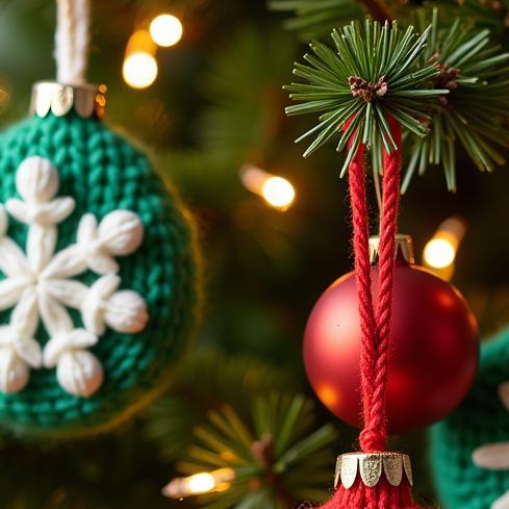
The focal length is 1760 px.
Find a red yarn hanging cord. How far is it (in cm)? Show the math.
Position in the image: (363, 285)
Endpoints: (373, 449), (392, 122)
Apparent span = sqrt((392 - 373)^2 + (449 - 122)^2) = 328 px
Physical span: about 7.6 cm
Distance = focal length * physical span / apparent span = 1760 * 7.6 / 328 = 40.8 cm
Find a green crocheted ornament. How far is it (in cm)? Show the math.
Position in the image: (56, 278)
Endpoints: (53, 431), (56, 115)
Apparent span = sqrt((56 - 53)^2 + (431 - 115)^2) = 316 px
Physical span: about 8.4 cm
Distance = focal length * physical span / apparent span = 1760 * 8.4 / 316 = 46.8 cm
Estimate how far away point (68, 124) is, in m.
0.467
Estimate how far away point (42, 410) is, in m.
0.466
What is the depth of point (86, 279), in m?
0.464
